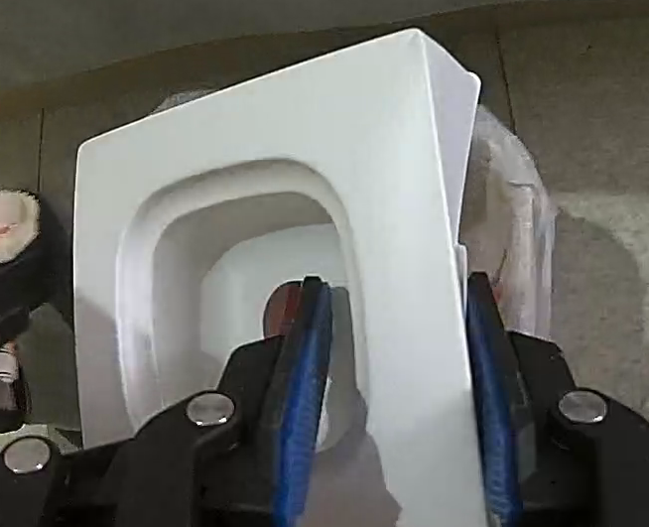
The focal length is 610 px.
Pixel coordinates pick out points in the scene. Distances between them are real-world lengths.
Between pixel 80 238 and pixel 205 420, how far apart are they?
0.242 feet

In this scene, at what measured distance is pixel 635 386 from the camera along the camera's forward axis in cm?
46.2

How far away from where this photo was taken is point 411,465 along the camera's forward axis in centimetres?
9.1

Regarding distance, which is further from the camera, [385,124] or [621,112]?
[621,112]

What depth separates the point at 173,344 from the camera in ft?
0.443

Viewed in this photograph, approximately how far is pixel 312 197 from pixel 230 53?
45.7cm

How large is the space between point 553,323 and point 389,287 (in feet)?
1.408

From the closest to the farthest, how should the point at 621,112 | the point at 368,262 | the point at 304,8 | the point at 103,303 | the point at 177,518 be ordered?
1. the point at 177,518
2. the point at 368,262
3. the point at 103,303
4. the point at 304,8
5. the point at 621,112

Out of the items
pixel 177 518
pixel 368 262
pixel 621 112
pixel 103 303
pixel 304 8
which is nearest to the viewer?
pixel 177 518

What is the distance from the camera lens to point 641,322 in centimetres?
46.4

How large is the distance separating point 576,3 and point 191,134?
1.508 ft

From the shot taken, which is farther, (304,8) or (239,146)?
(304,8)

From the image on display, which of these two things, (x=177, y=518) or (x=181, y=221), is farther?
(x=181, y=221)

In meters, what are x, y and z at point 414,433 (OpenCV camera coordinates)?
(0.013, 0.027, 0.092)

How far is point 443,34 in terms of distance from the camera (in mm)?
516

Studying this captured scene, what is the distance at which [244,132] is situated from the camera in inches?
4.49

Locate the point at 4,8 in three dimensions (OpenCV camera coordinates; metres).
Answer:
(-0.176, -0.126, 0.275)

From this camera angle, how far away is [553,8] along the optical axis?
0.466 meters

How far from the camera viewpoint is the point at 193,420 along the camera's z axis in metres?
0.079

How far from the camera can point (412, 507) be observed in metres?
0.090

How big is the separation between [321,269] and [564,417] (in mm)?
72

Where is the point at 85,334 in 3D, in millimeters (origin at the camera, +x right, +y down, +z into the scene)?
(-54, 18, 130)

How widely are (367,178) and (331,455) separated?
0.154 feet
